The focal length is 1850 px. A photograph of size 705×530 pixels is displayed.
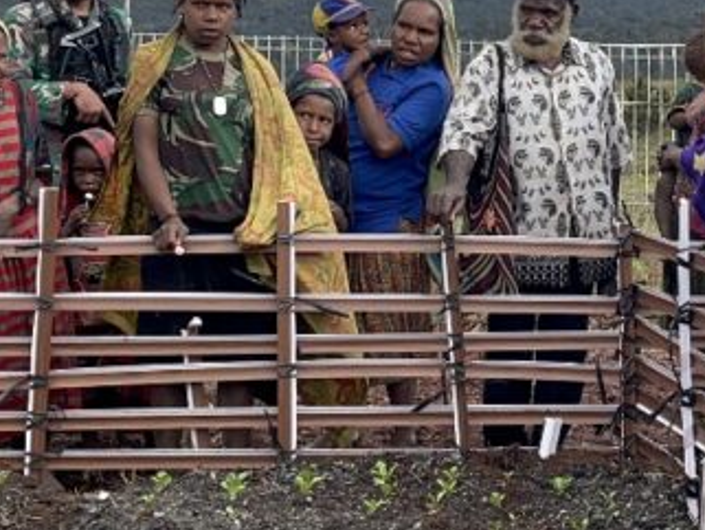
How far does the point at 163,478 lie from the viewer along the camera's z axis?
7.26 meters

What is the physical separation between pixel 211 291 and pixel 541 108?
1.53m

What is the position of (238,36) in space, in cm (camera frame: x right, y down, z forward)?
(-47, -94, 772)

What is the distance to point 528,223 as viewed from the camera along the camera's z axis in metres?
7.57

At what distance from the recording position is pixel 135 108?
755 cm

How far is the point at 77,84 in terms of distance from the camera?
7852mm

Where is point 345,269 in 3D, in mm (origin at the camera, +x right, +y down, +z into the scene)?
(-24, 17, 7948)

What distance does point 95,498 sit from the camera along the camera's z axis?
7081mm

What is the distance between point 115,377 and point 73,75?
4.63 ft

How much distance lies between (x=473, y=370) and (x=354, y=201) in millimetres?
1107

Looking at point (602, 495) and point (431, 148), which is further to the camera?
point (431, 148)

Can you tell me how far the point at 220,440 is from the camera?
7.84m

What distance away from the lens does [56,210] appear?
7.35m

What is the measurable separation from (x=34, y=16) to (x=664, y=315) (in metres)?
3.02

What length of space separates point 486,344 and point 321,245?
76 cm

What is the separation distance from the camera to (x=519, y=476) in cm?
706

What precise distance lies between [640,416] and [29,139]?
2.69m

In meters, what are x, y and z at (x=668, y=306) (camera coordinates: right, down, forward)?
(1.16, 0.16, 6.76)

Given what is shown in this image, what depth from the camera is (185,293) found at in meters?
7.55

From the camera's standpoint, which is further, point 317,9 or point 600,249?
point 317,9
